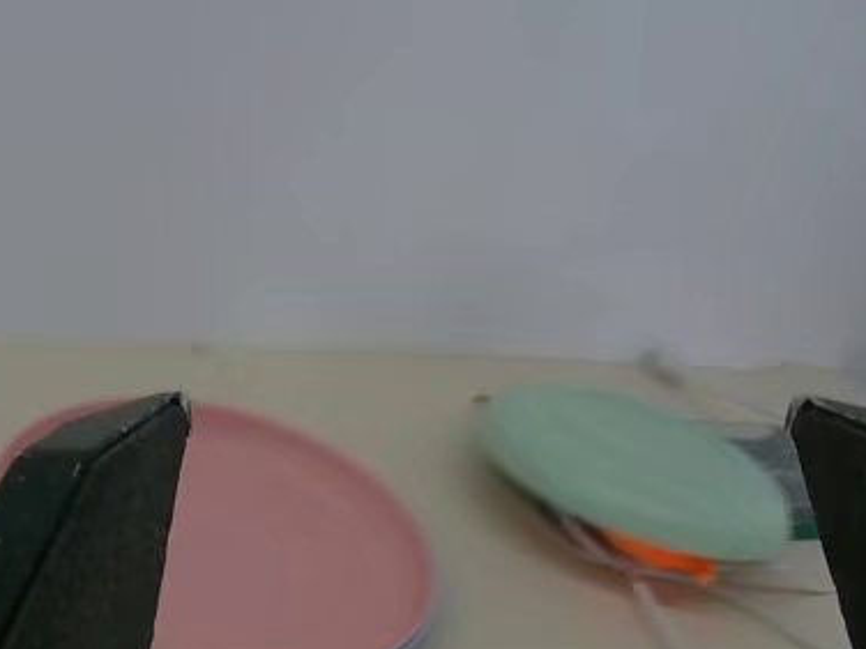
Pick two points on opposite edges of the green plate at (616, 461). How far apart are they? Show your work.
Physical span ≈ 18.4 cm
Edge pixels: (484, 417), (787, 518)
Apparent span = sqrt((787 - 484)^2 + (518 - 417)^2) = 319 px
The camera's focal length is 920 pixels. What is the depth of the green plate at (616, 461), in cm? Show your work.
Distance from the camera = focal length * physical span / apparent span = 920 * 18.4 / 319 = 53.1 cm
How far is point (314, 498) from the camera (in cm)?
45.2
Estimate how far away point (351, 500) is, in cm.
45.3
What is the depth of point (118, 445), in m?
0.081
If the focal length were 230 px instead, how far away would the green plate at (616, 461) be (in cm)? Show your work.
Distance from the camera = focal length * physical span / apparent span = 230 * 18.4 / 319 = 13.3 cm
